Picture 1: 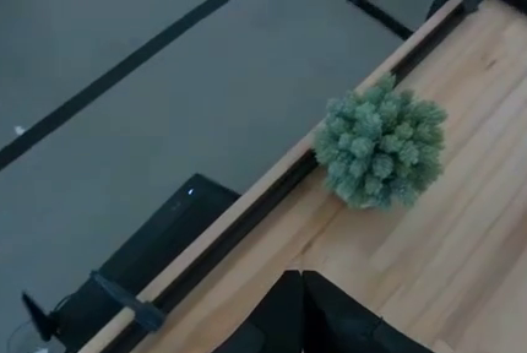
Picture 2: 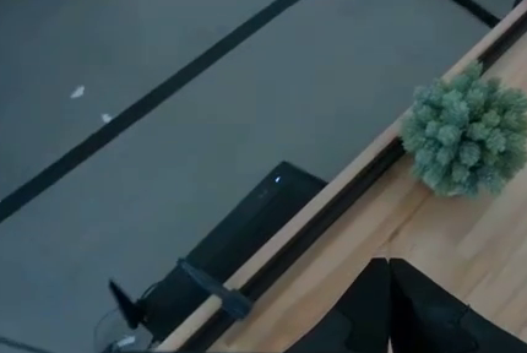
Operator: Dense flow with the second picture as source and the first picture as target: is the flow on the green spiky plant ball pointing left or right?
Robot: Left.
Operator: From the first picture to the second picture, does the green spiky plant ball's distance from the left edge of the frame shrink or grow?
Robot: Grow.
